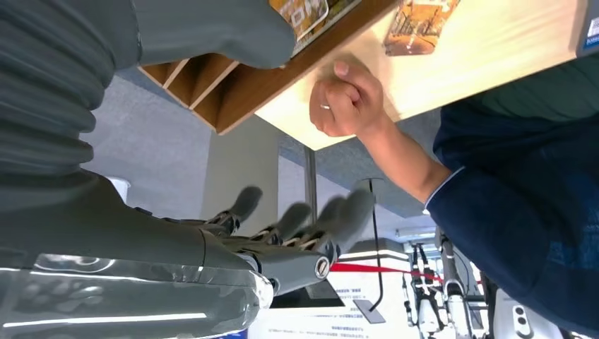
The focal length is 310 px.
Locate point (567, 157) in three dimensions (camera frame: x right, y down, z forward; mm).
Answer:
(480, -29, 537)

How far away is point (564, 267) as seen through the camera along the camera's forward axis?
1.480 ft

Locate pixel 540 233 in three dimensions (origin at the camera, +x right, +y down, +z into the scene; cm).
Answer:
(38.1, 9.4, 47.4)

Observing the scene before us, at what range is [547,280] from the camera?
0.46 meters

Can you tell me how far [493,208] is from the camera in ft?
1.65

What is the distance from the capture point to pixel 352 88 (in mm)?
365

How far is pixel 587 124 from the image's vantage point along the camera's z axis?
552 mm

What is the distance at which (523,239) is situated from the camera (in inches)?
18.75

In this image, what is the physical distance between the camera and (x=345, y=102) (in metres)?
0.37

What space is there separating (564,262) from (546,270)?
26 millimetres

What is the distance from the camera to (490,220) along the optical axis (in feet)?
1.63

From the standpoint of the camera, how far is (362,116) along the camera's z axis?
0.39 m

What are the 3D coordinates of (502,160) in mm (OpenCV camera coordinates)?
(421, -27, 622)
